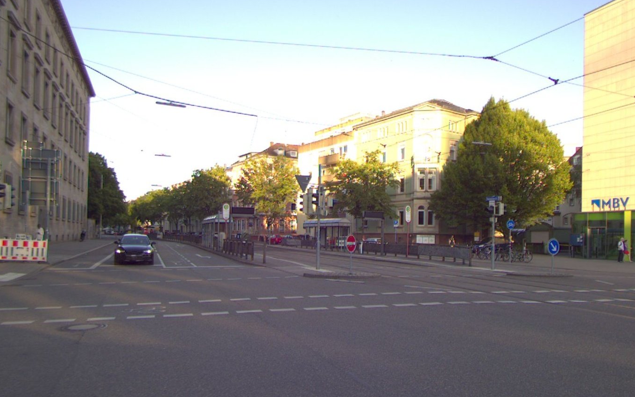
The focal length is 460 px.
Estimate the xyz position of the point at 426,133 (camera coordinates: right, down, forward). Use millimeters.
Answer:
(12841, -7354, 55544)

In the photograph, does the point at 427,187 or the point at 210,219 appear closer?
the point at 210,219

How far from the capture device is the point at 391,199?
190 feet

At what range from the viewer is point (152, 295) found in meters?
10.6

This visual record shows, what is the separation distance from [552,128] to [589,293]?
3983cm

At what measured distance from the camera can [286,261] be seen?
21.9 meters

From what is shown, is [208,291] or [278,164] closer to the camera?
[208,291]

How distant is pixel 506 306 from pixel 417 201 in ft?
148

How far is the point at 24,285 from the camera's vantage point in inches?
492

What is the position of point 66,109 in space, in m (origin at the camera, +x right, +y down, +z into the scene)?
(-26.38, -8.93, 47.76)

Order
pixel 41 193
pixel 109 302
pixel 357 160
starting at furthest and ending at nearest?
pixel 357 160, pixel 41 193, pixel 109 302

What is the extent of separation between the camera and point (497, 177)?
165 ft

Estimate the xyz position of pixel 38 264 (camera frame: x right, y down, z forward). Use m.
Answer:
(-11.79, 2.66, 18.84)

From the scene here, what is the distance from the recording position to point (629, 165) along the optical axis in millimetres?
41198

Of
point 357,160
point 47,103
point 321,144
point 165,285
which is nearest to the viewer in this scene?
point 165,285

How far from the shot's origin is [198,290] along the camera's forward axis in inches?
460

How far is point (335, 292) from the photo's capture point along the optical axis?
1149 centimetres

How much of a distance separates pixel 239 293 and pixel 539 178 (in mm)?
41246

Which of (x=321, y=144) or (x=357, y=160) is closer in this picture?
(x=357, y=160)

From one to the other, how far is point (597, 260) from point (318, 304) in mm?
28617

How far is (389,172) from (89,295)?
50.3 metres

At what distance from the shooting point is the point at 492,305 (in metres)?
9.65

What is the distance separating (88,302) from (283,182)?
64.1 meters
